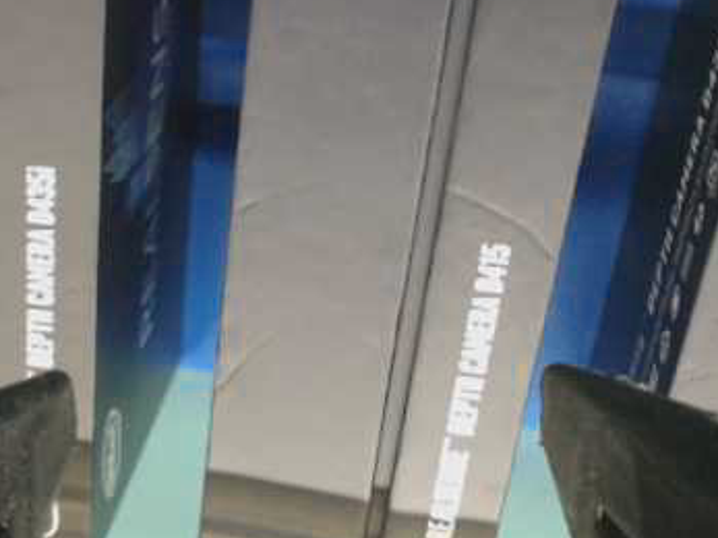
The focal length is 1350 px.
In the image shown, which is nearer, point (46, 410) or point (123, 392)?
point (46, 410)

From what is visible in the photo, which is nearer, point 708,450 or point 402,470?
point 708,450

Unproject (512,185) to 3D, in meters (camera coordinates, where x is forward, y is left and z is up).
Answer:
(0.212, -0.024, 0.013)

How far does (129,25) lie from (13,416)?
0.109 metres

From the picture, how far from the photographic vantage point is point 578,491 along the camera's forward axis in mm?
151

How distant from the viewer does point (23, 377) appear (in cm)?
23.7

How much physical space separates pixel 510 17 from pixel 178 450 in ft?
0.689

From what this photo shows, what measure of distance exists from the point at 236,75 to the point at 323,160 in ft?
0.336

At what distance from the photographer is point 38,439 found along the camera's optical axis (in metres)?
0.145

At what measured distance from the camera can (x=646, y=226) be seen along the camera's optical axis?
0.927ft

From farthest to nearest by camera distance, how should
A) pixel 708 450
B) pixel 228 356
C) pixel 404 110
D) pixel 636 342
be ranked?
pixel 636 342 → pixel 228 356 → pixel 404 110 → pixel 708 450

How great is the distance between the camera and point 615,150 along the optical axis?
31.0 centimetres

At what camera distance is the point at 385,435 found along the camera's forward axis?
23.3 centimetres

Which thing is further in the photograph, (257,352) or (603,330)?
(603,330)

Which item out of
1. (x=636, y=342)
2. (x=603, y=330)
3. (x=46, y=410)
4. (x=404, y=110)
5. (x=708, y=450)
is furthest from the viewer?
(x=603, y=330)

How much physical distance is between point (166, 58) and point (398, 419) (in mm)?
87

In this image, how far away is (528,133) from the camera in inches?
8.20

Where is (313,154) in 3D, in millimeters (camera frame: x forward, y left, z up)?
(213, 7, 18)

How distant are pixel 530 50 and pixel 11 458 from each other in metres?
0.105

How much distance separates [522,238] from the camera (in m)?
0.215

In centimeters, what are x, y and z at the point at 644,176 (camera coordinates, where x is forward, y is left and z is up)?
(29.9, -6.3, 2.0)

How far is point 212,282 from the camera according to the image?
0.327m

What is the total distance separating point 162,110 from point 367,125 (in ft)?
0.241
